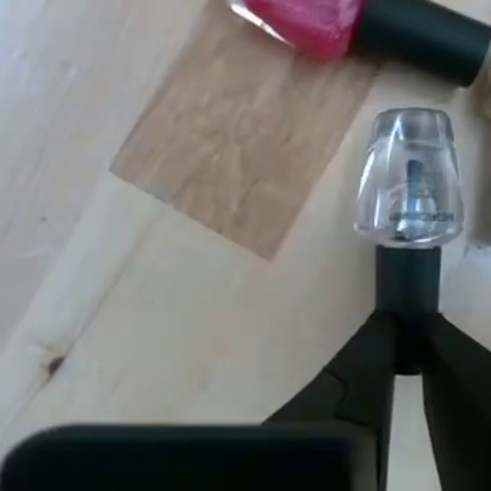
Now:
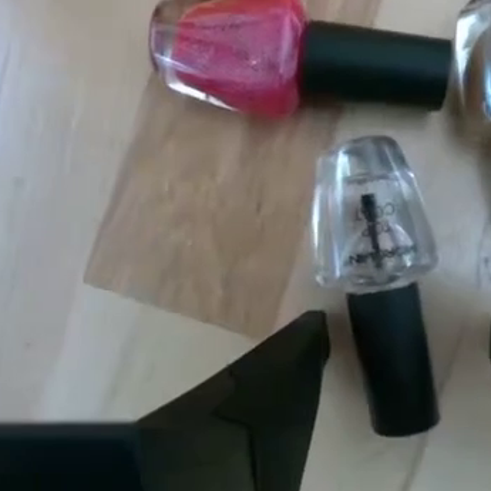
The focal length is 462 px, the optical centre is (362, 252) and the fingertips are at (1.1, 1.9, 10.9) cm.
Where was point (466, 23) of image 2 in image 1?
out of view
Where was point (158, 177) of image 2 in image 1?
[200, 90]
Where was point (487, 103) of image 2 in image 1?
out of view
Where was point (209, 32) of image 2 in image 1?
out of view
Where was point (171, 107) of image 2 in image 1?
[227, 27]
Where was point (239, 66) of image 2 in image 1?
[303, 3]
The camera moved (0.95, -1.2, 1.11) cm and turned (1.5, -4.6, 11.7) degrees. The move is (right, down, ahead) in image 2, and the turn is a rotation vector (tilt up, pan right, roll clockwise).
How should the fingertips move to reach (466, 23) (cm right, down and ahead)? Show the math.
Match in image 1: out of view, so can't triangulate
Estimated depth ≈ 10.0 cm
Right of the camera = (x − centre x) × depth / focal length = (466 − 362) × 10.0 / 462 = 2.3 cm
Down from the camera = (y − centre y) × depth / focal length = (23 − 252) × 10.0 / 462 = -5.0 cm
From the fingertips = (right, down, depth) − fingertips = (2.3, -5.0, 10.0) − (1.1, 1.9, 10.9) = (1.2, -6.9, -0.9) cm
Would the fingertips close on that exact spot? no
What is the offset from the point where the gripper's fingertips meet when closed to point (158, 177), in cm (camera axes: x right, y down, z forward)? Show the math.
Match in image 1: (200, 90)
Lens distortion: small
Corrected for the turn = (200, 90) rotated by (-1.5, 4.6, -11.7) degrees = (214, 139)
Shift in x = 214 − 158 = 56 px
Pixels from centre = 214 − 362 = -148 px
Depth = (focal length × move right − pixels from centre × move ahead) / shift = (462 × 0.95 − (-148) × 1.11) / 56 = (438.9 − (-164.28)) / 56 = 603.18 / 56 = 10.8 cm
Right of the camera = (x − centre x) × depth / focal length = (158 − 362) × 10.8 / 462 = -4.8 cm
Down from the camera = (y − centre y) × depth / focal length = (177 − 252) × 10.8 / 462 = -1.8 cm
From the fingertips = (right, down, depth) − fingertips = (-4.8, -1.8, 10.8) − (1.1, 1.9, 10.9) = (-5.9, -3.7, -0.1) cm
Would the fingertips close on that exact spot? no
